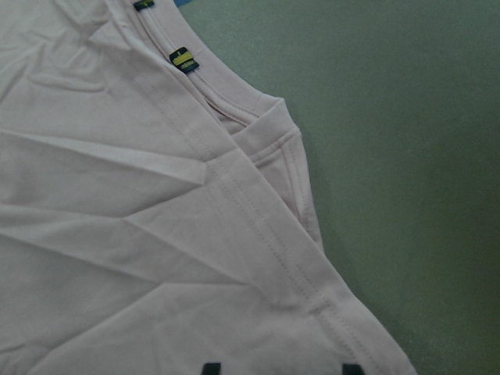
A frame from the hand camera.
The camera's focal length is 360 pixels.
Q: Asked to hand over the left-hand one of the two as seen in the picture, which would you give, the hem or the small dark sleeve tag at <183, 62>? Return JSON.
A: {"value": "the small dark sleeve tag"}
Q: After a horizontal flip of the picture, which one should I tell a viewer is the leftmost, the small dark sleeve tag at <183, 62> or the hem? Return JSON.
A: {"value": "the hem"}
